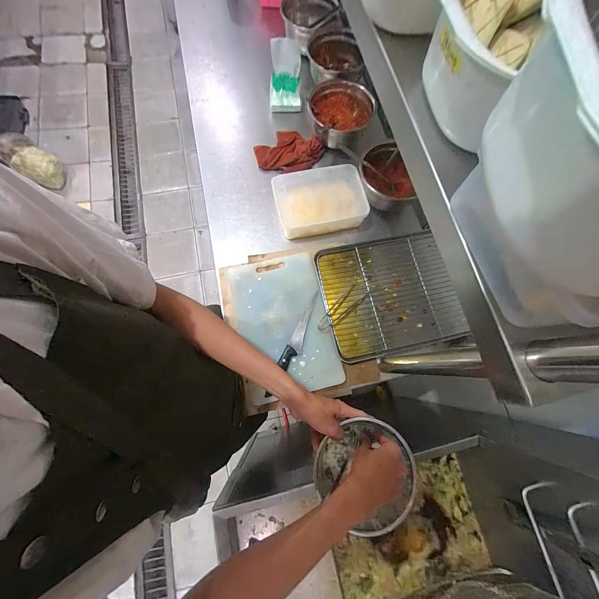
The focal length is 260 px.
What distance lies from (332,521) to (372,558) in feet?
1.455

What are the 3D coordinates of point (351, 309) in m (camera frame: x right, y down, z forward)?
(0.136, 0.025, 0.683)

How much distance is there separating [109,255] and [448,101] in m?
0.404

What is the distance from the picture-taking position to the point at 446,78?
264 mm

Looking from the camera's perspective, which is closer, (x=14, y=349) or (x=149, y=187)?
(x=14, y=349)

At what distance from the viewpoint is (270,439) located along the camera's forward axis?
109.9 cm

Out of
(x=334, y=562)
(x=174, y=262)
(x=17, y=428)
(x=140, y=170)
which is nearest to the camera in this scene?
(x=17, y=428)

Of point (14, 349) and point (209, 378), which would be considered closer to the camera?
point (14, 349)

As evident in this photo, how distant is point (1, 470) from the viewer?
0.492ft

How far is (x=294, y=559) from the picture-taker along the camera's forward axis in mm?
331

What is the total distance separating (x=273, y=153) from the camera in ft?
2.644

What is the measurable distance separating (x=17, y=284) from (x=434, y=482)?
2.907 ft

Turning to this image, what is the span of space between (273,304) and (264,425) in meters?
0.802

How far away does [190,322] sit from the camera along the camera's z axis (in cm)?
40.2

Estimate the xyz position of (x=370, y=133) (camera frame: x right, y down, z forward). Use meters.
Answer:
(0.189, -0.441, 0.693)

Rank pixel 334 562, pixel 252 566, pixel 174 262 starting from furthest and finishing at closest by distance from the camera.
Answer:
pixel 174 262 → pixel 334 562 → pixel 252 566

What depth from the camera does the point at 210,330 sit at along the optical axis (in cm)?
41.5

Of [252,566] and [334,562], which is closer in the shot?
[252,566]

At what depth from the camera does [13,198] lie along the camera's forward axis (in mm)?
202

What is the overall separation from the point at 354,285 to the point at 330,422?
0.375 m

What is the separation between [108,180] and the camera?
1.838 metres

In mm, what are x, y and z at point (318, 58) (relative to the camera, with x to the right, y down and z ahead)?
(64, -819, 888)

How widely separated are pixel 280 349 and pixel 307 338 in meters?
0.072
